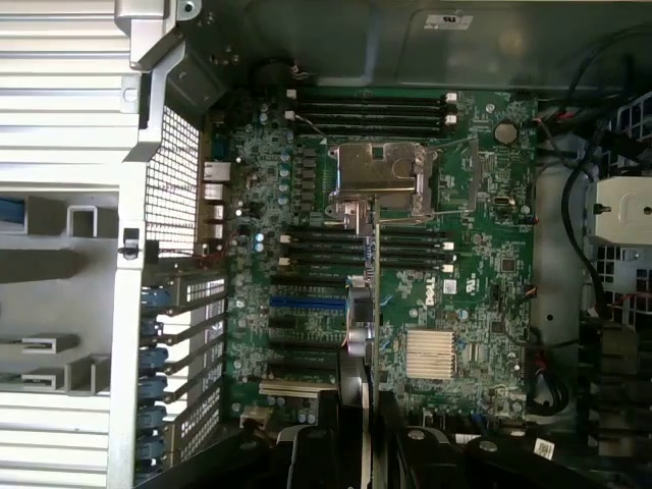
the heatsink at column 438, row 358 real width = 4.4 cm
